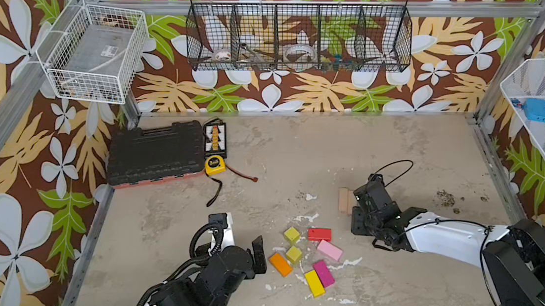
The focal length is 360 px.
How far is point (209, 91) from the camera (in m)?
1.20
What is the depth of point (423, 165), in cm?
110.2
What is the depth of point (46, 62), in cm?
75.9
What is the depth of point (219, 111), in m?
1.27
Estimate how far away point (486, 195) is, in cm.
103.5
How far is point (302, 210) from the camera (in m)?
1.00
